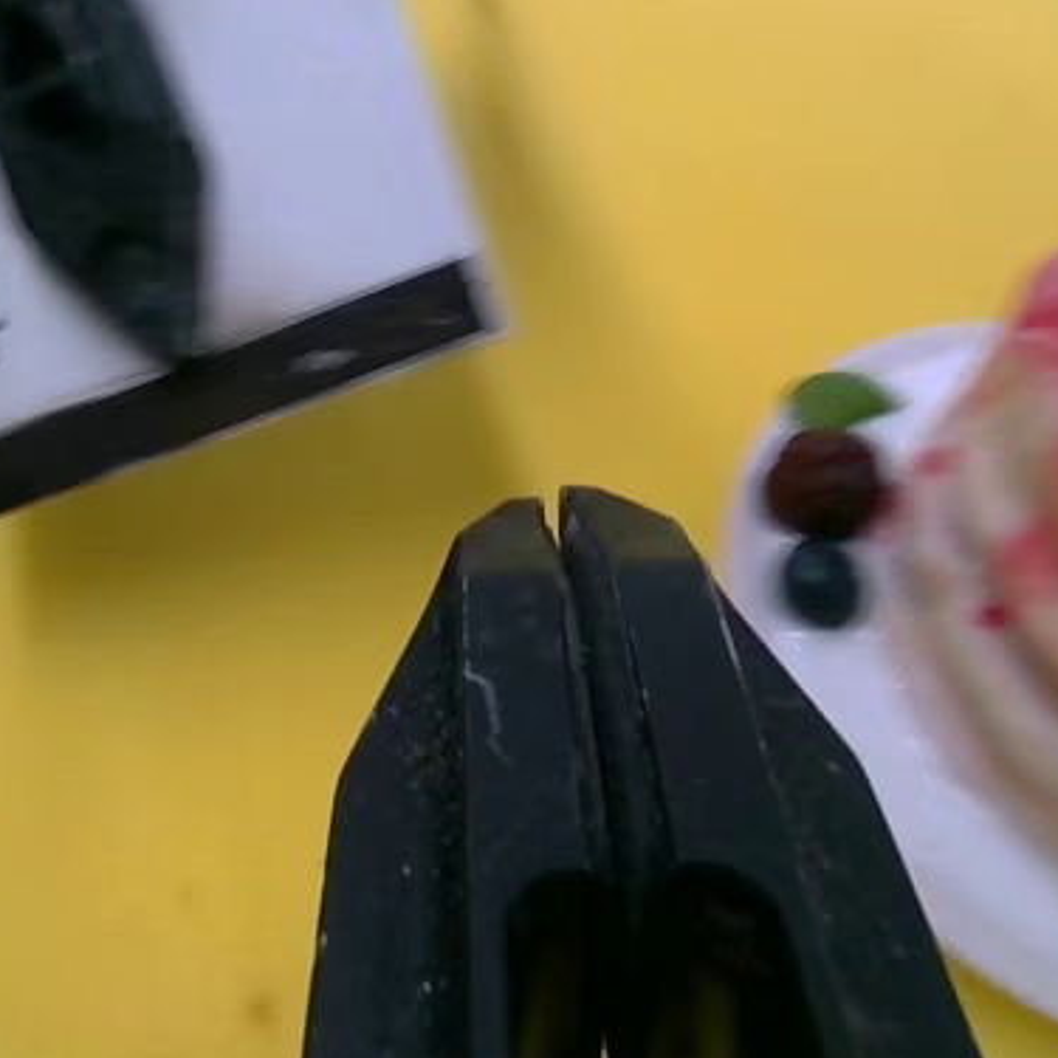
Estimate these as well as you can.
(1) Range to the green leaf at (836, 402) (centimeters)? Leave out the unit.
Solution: 19.5
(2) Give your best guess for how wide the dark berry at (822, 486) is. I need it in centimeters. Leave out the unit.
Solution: 1.9
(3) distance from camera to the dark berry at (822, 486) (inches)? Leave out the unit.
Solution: 7.0
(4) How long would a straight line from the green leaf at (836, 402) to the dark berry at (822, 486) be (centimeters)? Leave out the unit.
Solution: 2.3
